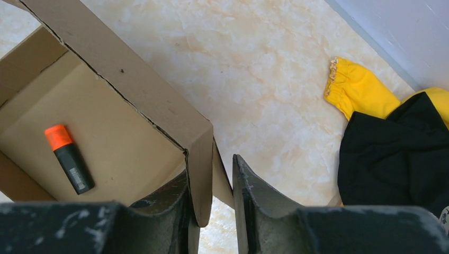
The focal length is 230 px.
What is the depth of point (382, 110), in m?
0.39
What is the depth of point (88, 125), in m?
0.35
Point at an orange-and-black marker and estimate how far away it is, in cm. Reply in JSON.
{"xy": [66, 151], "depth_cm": 32.6}
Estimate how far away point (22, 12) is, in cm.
35.6
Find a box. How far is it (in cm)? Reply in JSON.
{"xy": [78, 82], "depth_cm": 35.5}
